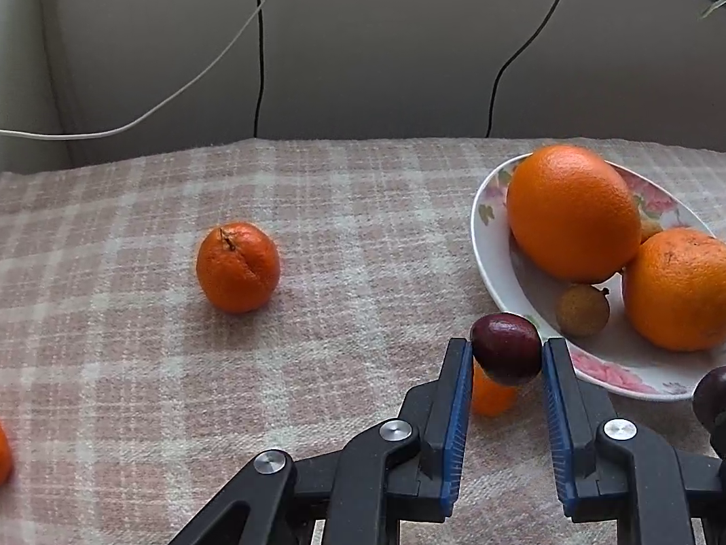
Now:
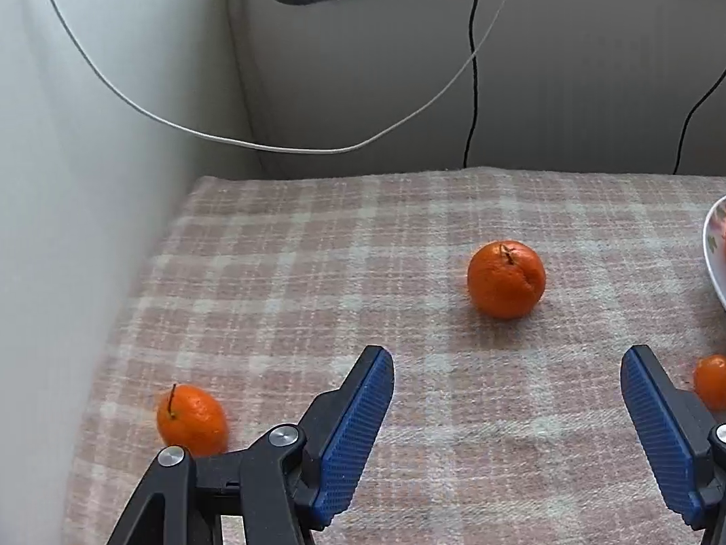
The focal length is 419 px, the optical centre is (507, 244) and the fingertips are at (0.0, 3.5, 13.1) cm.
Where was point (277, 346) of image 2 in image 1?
[41, 356]
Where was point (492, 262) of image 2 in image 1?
[213, 249]
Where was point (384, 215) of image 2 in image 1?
[142, 200]
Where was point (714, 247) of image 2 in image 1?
[489, 218]
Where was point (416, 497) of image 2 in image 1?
[157, 520]
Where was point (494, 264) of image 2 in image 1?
[214, 252]
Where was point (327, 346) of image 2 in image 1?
[79, 353]
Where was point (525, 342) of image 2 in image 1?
[260, 340]
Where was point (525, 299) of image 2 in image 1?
[252, 290]
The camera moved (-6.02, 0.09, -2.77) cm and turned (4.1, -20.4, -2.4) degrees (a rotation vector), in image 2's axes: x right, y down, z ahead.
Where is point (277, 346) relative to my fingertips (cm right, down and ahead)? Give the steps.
In image 1: (41, 356)
Lens distortion: too large to triangulate
Depth by eye ≈ 19.3 cm
Right of the camera ≈ -12.2 cm
Down from the camera ≈ 5.5 cm
Offset = (right, down, depth) - fingertips = (-12.2, 5.5, 19.3) - (0.0, 3.5, 13.1) = (-12.2, 2.0, 6.2) cm
If I closed now, would that point be between the fingertips? no
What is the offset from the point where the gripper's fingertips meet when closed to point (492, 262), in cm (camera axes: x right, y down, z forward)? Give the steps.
In image 1: (213, 249)
Lens distortion: too large to triangulate
Depth by eye ≈ 21.0 cm
Right of the camera = (x - centre x) * depth / focal length = (492 - 507) * 21.0 / 419 = -0.8 cm
Down from the camera = (y - centre y) * depth / focal length = (262 - 244) * 21.0 / 419 = 0.9 cm
Offset = (right, down, depth) - fingertips = (-0.8, 0.9, 21.0) - (0.0, 3.5, 13.1) = (-0.8, -2.6, 7.9) cm
If I closed now, would that point be between the fingertips? no
